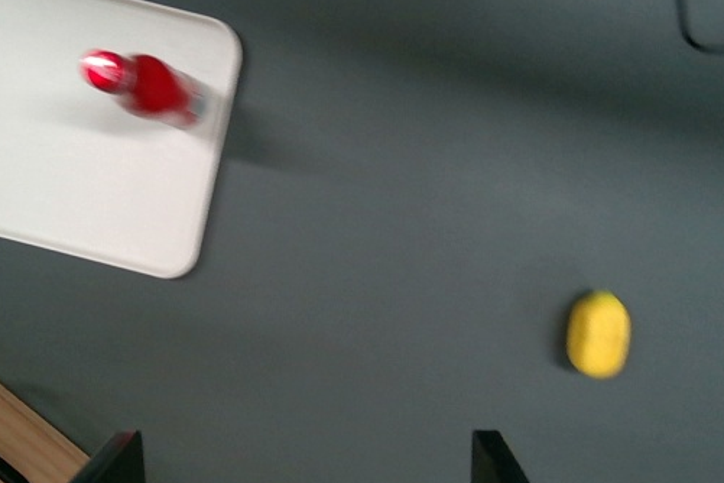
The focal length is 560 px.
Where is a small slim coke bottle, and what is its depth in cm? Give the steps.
Position in the image: (151, 90)
Opposite edges: (129, 111), (155, 58)
Span in pixels = sqrt((155 - 129)**2 + (111 - 58)**2) = 59 px
Real span ~ 4.7 cm
Distance = focal length * real span / span in pixels = 560 * 4.7 / 59 = 44.6 cm
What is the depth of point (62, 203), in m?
0.58
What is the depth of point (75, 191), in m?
0.58
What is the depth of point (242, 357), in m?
0.60
